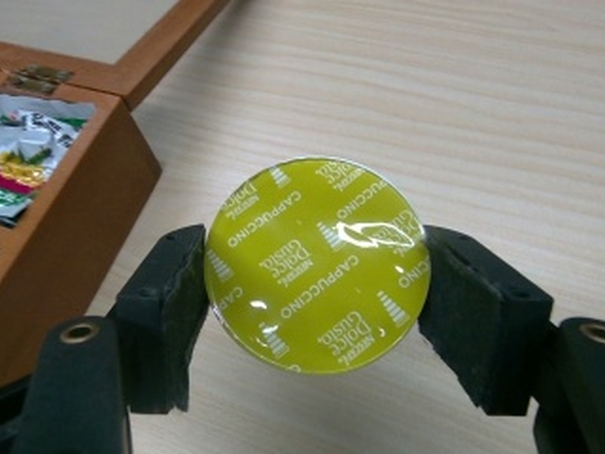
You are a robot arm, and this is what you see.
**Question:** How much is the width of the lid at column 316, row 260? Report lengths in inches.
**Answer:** 1.8

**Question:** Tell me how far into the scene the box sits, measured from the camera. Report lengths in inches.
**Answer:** 5.7

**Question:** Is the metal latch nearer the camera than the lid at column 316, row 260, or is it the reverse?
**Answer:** lid

